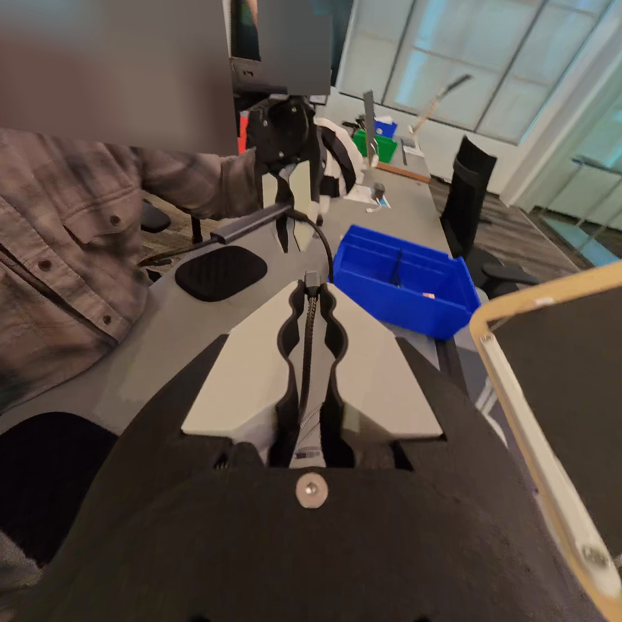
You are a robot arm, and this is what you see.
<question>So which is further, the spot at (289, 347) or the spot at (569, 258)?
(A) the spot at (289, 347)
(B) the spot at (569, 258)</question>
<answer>B</answer>
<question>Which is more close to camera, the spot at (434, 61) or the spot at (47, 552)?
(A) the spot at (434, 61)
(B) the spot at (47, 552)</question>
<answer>B</answer>
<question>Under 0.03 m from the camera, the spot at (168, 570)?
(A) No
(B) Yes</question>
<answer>A</answer>
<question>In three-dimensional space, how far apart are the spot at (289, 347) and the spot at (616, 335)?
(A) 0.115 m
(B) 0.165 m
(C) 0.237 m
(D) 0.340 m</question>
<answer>D</answer>
